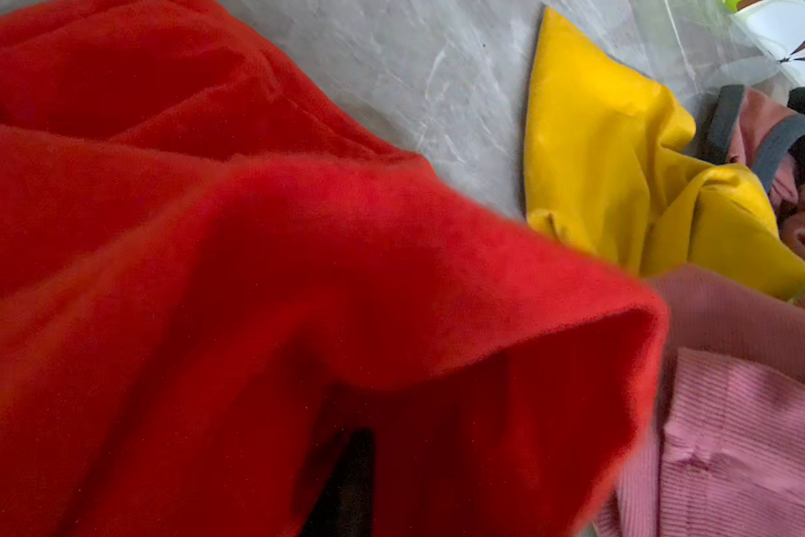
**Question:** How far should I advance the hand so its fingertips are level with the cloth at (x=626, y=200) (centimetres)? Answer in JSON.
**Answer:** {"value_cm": 16.7}

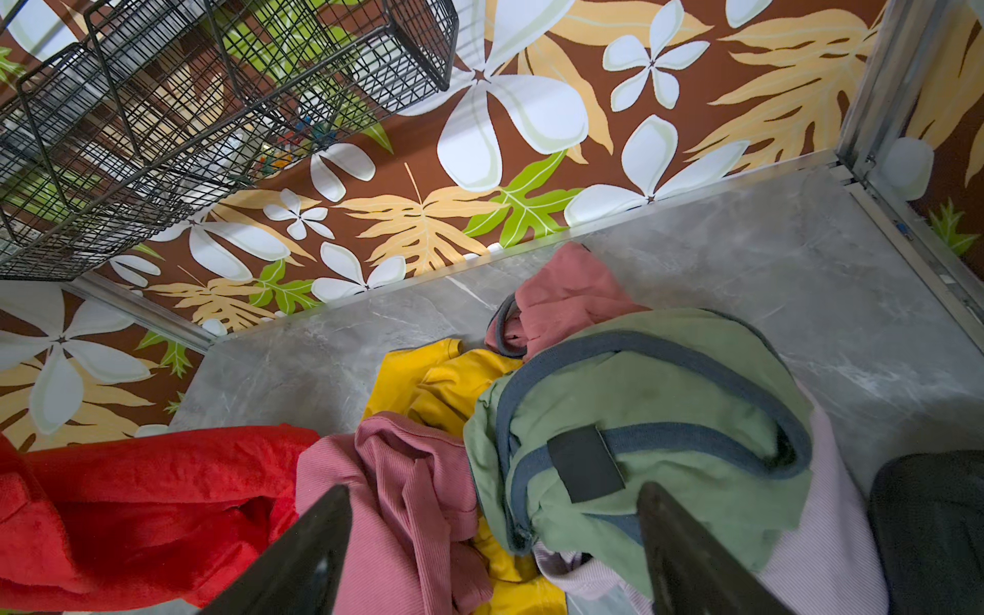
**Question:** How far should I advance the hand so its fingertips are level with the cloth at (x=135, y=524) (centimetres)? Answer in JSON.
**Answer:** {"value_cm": 14.2}

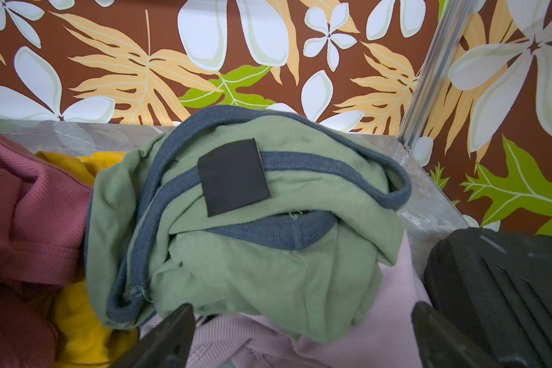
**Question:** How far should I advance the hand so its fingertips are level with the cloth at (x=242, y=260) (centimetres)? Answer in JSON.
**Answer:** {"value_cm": 3.1}

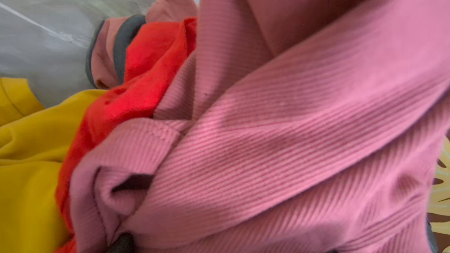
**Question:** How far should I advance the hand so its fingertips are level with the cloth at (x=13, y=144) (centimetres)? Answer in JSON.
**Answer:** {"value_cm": 3.4}

